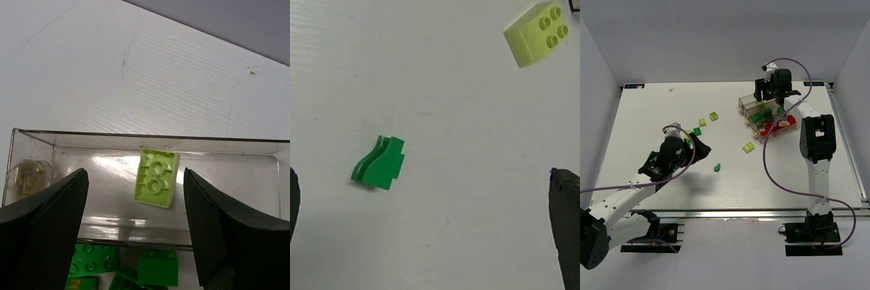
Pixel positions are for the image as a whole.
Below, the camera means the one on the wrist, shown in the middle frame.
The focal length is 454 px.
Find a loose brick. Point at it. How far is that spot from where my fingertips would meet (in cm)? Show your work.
Where the fingertips would meet: pixel (421, 178), depth ≈ 14.9 cm
Loose brick: pixel (538, 35), depth ≈ 34.5 cm
Ahead = object depth − fingertip depth = 34.5 − 14.9 = 19.6 cm
Right of the fingertips ≈ 8.2 cm
Down from the fingertips ≈ -8.7 cm
Straight-line distance = √(ahead² + right² + down²) = √(19.6² + 8.2² + (-8.7)²) = 23.0 cm
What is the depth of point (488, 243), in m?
0.35
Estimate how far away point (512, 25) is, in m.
0.35
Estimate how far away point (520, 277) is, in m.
0.37
